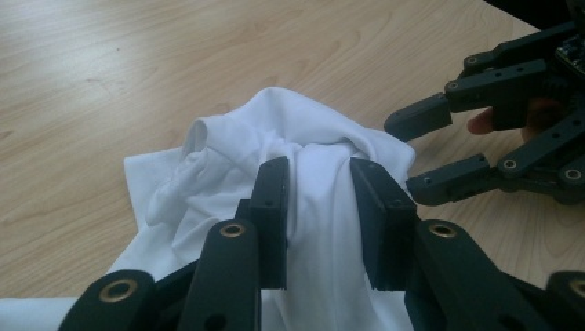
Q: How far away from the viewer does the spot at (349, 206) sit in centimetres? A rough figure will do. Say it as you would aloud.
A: Nine centimetres.
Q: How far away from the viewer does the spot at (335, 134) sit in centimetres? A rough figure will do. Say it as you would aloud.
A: Thirteen centimetres.
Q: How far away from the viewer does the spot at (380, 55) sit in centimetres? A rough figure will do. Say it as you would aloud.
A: Twenty-eight centimetres.
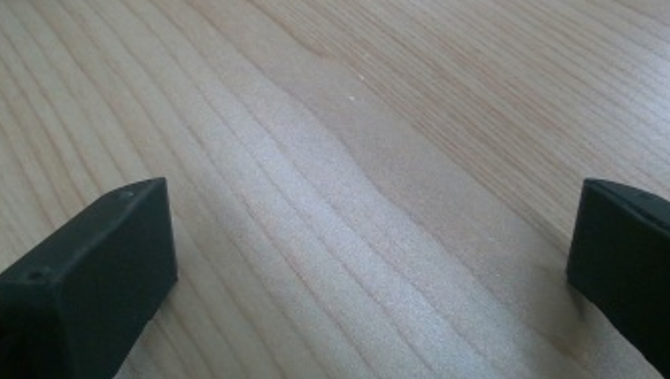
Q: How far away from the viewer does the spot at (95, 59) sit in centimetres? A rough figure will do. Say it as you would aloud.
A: Thirteen centimetres.
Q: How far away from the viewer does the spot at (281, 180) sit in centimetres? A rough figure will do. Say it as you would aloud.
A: Eleven centimetres.
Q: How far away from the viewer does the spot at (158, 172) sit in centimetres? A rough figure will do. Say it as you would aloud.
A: Eleven centimetres.
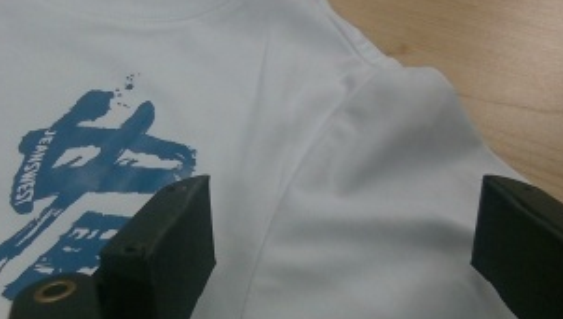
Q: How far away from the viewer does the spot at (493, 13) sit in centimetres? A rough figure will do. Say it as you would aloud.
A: Sixteen centimetres.
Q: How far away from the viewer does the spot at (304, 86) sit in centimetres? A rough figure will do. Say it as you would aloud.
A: Fifteen centimetres.
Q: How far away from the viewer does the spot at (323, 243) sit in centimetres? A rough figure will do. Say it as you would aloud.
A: Eleven centimetres.
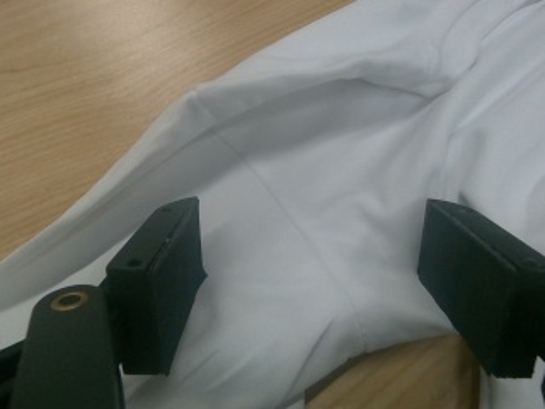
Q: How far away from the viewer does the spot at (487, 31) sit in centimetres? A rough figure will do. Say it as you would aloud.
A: Fifteen centimetres.
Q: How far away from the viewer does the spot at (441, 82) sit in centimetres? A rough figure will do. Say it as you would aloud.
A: Thirteen centimetres.
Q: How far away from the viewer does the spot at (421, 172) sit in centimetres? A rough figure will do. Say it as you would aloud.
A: Eleven centimetres.
